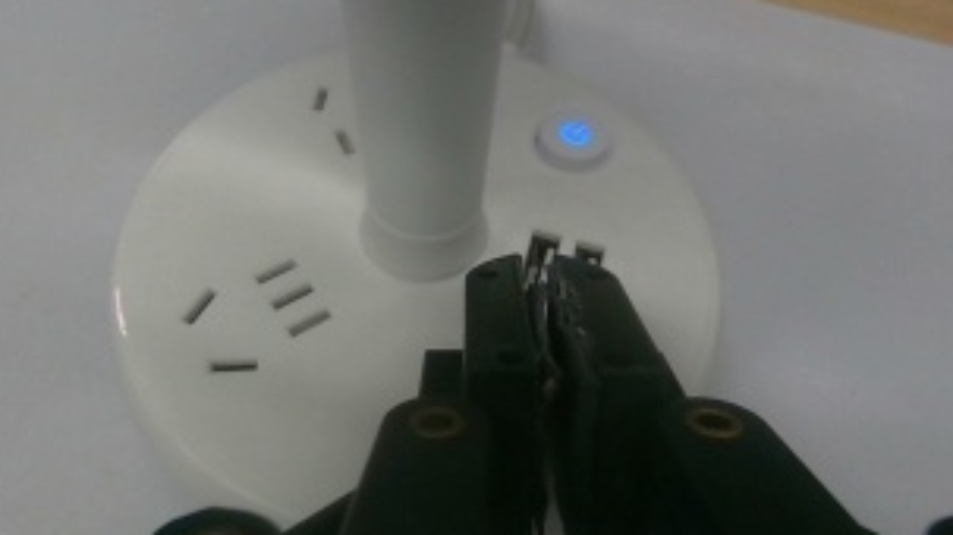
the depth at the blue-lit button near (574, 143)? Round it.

Close to 14 cm.

